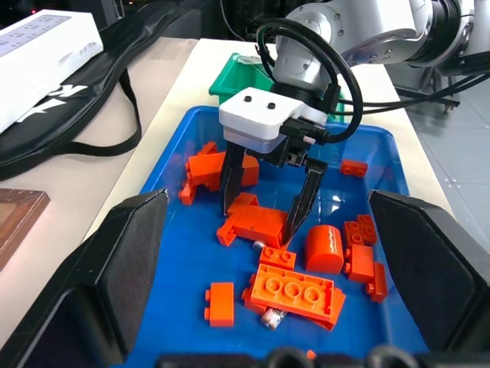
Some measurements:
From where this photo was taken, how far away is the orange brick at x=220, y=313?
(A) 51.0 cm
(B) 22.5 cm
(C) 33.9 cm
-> B
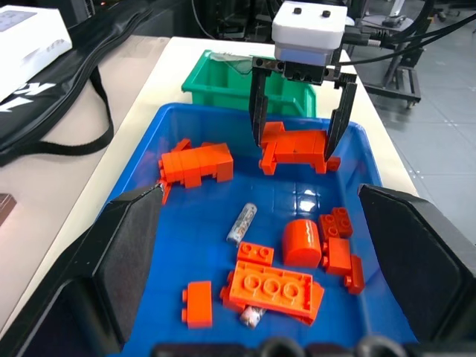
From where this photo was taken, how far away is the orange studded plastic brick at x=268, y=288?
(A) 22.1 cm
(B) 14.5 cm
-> A
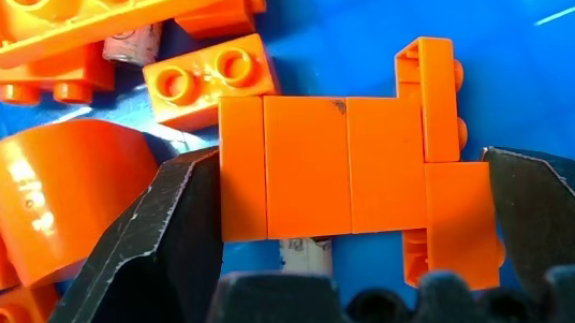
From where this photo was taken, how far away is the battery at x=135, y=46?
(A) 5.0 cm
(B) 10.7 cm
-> B
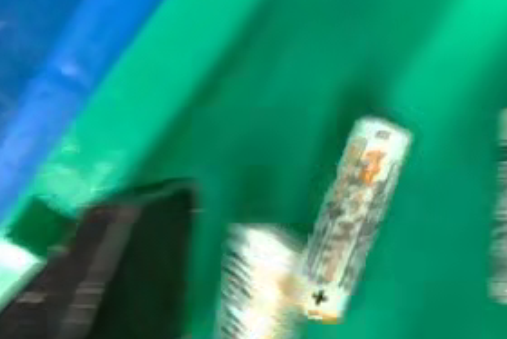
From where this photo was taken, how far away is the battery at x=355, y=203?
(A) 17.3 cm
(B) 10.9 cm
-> A
